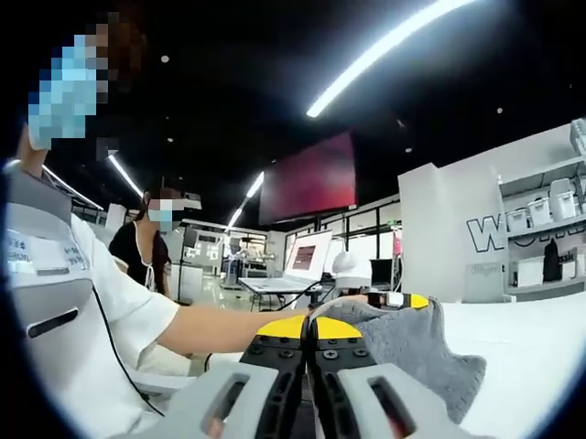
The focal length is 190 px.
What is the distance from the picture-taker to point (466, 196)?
6.591 feet

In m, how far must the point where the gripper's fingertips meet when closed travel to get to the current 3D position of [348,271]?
0.221

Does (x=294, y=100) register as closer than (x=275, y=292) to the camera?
No

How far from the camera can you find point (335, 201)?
0.736m

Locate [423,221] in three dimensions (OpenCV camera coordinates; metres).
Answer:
(1.781, -0.104, 2.489)

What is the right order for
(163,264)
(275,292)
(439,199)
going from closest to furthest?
(275,292) → (163,264) → (439,199)

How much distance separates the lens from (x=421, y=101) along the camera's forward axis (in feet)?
5.133

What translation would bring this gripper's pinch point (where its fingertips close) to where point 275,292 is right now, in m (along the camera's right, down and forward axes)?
(-0.110, 0.162, 0.501)

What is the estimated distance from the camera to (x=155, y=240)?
2.203ft

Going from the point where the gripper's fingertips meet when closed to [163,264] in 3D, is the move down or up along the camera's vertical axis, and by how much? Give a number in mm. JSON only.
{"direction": "down", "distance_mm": 116}

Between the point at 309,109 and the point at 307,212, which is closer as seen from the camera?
the point at 307,212

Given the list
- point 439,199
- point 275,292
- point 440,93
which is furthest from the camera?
point 439,199

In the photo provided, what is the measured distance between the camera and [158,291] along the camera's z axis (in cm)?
65.8

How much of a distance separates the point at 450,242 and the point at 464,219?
1.313 feet

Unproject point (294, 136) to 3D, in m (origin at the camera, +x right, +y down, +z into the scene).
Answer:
(-0.144, -1.364, 2.626)

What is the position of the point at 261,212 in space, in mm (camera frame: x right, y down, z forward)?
(-241, -91, 1073)

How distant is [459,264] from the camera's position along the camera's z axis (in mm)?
1972

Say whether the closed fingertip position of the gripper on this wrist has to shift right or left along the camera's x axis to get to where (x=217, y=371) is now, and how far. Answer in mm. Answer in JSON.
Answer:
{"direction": "left", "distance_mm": 44}

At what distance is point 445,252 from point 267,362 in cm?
287.6

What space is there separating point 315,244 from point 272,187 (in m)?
0.424

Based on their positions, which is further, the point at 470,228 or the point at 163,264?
the point at 470,228

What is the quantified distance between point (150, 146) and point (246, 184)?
7.716 ft

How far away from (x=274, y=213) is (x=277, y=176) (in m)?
0.219

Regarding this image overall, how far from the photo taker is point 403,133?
6.998ft

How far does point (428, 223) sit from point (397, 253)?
65.2 centimetres

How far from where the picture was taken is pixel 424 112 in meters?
1.696

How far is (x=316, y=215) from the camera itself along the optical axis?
809mm
